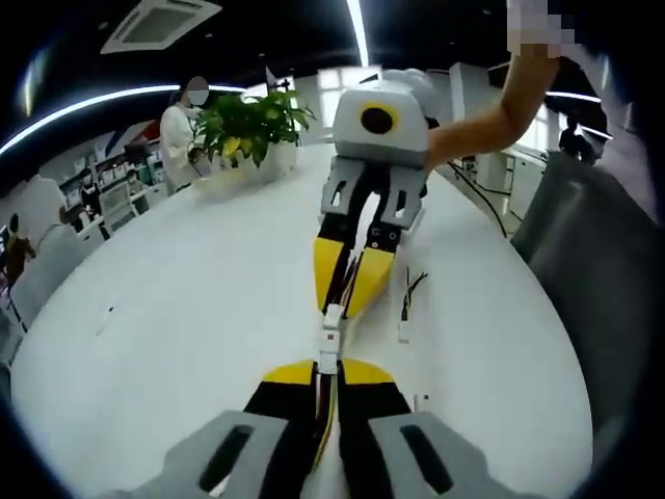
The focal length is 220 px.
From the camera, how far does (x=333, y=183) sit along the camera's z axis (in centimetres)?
17.7

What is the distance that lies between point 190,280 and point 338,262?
22.2cm

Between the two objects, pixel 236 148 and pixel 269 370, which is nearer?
pixel 269 370

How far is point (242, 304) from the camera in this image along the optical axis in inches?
8.29

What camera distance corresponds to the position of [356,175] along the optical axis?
17.5 cm

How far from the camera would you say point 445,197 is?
1.348 feet

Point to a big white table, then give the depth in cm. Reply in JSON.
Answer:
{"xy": [187, 312], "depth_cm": 20.3}

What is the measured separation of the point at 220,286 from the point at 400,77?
0.940ft

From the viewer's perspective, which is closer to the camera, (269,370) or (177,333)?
(269,370)

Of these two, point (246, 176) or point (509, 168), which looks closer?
point (246, 176)

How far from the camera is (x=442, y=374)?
0.416ft

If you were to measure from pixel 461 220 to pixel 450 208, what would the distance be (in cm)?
5.3

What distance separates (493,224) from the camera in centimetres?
30.2

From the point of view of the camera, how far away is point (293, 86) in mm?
3988

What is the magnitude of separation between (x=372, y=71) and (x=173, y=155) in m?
4.793

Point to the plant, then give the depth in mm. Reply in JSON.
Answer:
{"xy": [245, 130], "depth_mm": 501}

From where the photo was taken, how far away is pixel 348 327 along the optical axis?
17.6 centimetres

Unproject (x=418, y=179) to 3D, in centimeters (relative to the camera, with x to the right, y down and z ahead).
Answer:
(7.3, -6.5, 16.6)

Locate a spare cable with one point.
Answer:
(407, 300)

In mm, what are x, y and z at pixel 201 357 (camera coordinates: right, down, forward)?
(-116, 89, 155)
